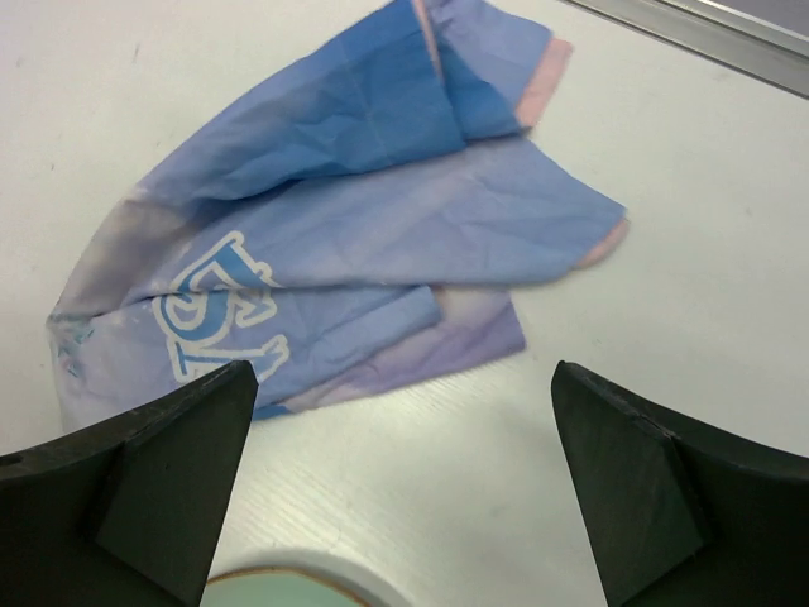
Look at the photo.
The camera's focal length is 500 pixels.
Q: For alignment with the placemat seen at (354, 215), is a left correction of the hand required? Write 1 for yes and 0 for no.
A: 1
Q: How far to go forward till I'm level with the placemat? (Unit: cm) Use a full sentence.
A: The approach-axis offset between the TCP and the placemat is 18.5 centimeters.
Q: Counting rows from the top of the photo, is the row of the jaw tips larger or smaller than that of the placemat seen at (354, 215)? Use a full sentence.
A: The row number is larger for the jaw tips.
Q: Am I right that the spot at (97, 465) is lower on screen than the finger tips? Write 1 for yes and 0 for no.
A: 1.
